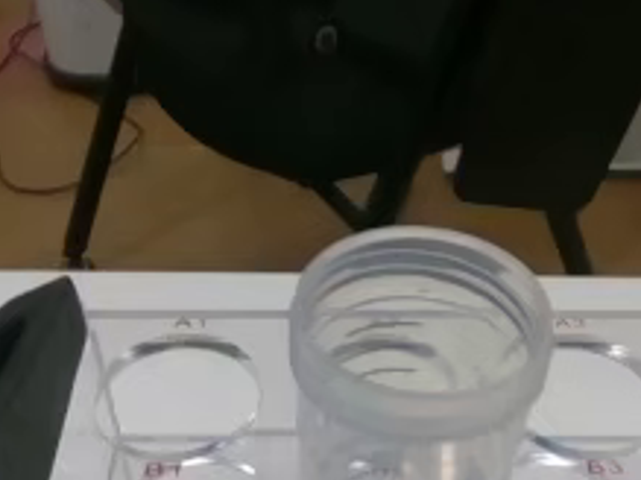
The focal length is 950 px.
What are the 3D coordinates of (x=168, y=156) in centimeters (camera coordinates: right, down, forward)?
(-25.9, -13.9, 168.5)

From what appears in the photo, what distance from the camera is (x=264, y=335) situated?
19.4 cm

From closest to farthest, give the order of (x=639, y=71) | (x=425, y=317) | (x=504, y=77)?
1. (x=425, y=317)
2. (x=504, y=77)
3. (x=639, y=71)

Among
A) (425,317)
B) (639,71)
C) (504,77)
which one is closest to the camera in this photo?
(425,317)

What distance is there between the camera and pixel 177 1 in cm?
93.2

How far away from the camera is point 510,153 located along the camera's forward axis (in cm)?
81.4

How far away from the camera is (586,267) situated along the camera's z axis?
1.144 m

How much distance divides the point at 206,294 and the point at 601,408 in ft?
0.406

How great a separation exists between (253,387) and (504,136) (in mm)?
585

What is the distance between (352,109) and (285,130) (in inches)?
2.74

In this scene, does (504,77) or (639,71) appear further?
(639,71)

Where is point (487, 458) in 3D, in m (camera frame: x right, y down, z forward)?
(0.020, 0.026, 0.109)

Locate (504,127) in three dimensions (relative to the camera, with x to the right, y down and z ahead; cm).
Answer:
(15.5, -9.2, 79.4)

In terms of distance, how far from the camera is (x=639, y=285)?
0.295 metres

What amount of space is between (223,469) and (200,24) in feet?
2.329

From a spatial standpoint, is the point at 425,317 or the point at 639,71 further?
the point at 639,71

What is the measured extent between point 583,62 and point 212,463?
0.656m

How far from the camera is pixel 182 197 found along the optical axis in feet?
5.207

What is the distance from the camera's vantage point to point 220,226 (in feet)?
4.984

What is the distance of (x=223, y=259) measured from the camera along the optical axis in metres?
1.458

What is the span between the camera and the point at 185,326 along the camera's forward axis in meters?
0.188

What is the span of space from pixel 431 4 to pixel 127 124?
0.869m
